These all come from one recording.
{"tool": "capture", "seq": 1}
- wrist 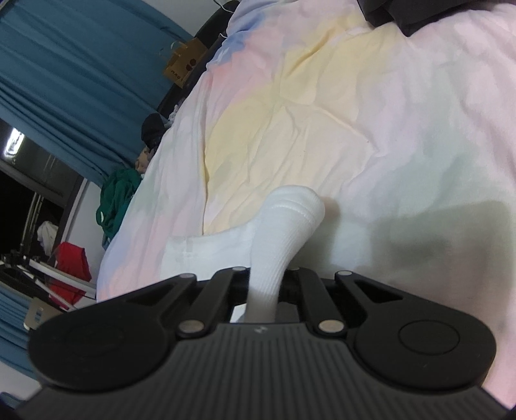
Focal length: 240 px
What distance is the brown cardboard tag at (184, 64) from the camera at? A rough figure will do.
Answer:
Approx. 51 inches
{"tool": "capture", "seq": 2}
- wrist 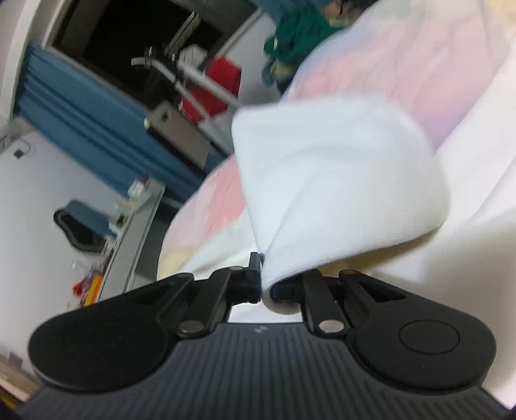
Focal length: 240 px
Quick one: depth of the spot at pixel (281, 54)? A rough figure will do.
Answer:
Approx. 43 inches
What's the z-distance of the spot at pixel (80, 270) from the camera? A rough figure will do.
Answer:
Approx. 59 inches
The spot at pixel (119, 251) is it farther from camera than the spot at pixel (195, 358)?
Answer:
Yes
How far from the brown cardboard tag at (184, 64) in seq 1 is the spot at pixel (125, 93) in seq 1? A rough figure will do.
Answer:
Approx. 18 inches
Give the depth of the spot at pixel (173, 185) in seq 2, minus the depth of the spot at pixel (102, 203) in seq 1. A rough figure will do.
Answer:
36 inches
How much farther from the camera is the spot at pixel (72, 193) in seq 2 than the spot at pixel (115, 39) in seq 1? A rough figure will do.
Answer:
22 inches
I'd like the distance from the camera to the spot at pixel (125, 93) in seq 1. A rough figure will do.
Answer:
Approx. 52 inches
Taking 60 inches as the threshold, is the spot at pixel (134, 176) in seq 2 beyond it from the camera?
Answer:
Yes
